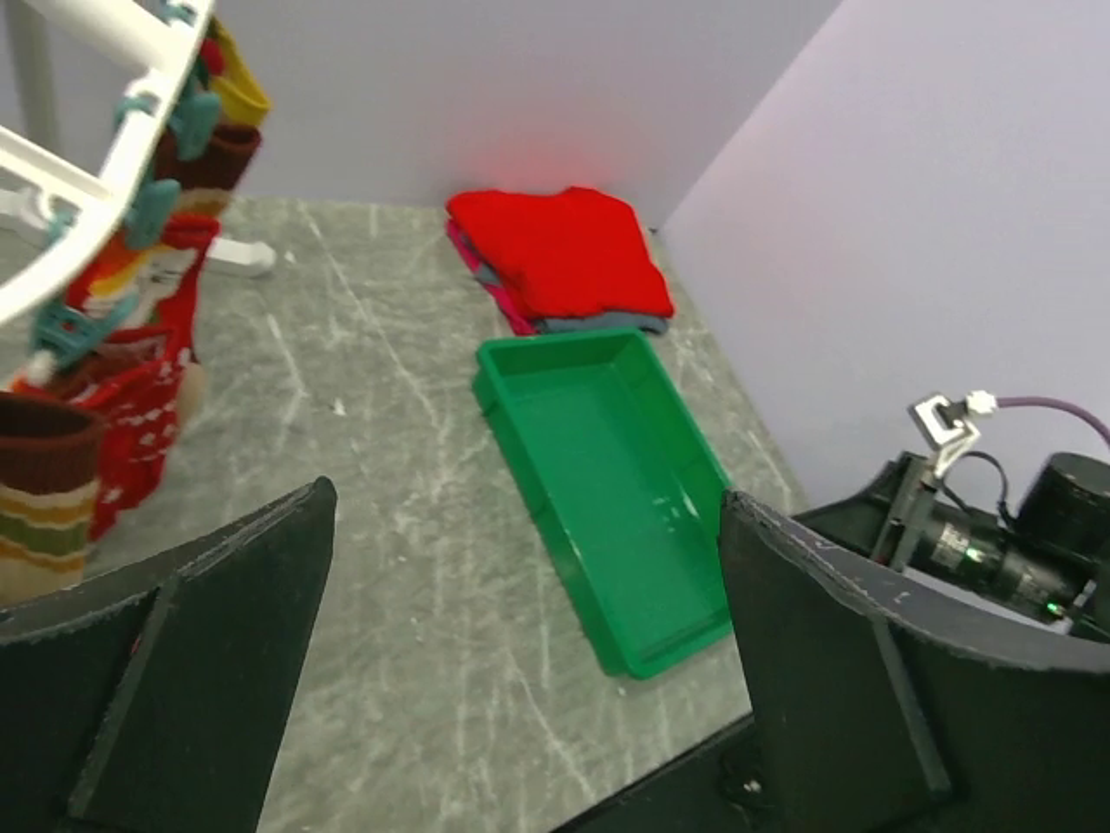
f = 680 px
- Is the horizontal gap from the teal clip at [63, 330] to the left edge bigger than half the image width?
- No
- If the robot turns its camera a little to the right, does the teal clip move toward the middle of the view?
- No
